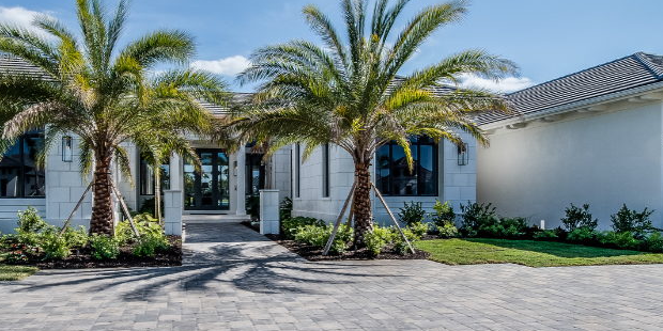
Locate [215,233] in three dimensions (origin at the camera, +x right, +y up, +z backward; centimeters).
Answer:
(-362, -211, -1353)

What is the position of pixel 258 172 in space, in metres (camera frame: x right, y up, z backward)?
(-3.44, -0.33, -20.61)

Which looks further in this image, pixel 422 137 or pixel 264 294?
pixel 422 137

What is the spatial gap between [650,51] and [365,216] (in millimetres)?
11849

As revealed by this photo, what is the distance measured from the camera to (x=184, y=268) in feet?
25.9

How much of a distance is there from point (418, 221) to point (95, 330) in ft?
35.4

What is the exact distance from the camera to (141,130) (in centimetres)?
972

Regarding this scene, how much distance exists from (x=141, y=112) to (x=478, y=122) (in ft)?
40.3

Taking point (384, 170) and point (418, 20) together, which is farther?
point (384, 170)

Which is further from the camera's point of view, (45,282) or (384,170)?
(384,170)

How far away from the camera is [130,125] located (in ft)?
30.8

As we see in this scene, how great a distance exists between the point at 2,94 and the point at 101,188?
2.65 meters

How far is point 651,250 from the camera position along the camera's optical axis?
35.9 ft

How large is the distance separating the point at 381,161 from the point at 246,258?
6571mm

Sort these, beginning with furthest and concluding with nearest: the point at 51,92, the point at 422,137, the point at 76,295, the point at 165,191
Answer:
the point at 422,137
the point at 165,191
the point at 51,92
the point at 76,295

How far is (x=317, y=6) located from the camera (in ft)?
31.4

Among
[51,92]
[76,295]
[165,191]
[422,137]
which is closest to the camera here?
[76,295]

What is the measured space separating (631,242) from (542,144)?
5.06m

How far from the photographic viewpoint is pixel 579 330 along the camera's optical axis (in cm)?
482

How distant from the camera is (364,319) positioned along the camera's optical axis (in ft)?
16.2

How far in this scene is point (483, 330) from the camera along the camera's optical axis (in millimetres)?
4707

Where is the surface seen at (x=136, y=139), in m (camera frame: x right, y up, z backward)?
(-4.52, 0.61, -9.99)

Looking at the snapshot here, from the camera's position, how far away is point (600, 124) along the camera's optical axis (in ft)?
45.6
